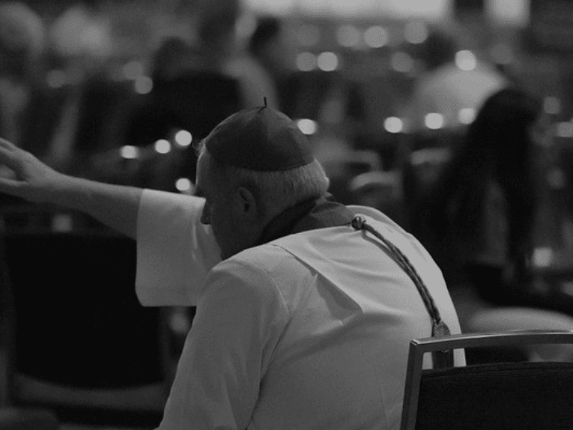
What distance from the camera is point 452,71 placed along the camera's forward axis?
16.5 metres

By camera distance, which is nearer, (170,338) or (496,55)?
(170,338)

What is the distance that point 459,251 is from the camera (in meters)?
9.52

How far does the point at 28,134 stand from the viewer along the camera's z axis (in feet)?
47.3

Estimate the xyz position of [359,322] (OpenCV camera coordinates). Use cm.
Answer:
(11, 16, 483)

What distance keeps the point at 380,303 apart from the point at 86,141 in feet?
33.9

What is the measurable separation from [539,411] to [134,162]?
15.3ft

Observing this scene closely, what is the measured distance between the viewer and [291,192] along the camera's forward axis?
507 centimetres

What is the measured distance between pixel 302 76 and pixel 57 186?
13.0 m

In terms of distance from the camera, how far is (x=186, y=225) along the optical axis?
20.0 feet

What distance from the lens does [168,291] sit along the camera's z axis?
6.14 metres

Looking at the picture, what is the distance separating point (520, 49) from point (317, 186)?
25230 mm

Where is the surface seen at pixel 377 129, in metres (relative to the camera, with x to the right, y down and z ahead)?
(0.37, -0.35, 13.09)

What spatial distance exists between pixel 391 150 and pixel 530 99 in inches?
94.2

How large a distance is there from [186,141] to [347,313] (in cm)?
442

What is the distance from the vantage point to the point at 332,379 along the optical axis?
4787mm

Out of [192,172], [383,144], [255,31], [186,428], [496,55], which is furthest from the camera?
[496,55]

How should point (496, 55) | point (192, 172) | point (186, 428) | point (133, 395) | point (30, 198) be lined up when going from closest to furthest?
1. point (186, 428)
2. point (30, 198)
3. point (133, 395)
4. point (192, 172)
5. point (496, 55)

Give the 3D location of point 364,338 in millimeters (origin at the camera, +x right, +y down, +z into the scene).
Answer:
(119, 188, 4839)

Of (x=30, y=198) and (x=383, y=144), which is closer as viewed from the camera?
(x=30, y=198)

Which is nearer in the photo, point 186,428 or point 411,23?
point 186,428

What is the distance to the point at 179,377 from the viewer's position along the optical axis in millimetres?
4700

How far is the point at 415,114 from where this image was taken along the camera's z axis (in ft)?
54.3
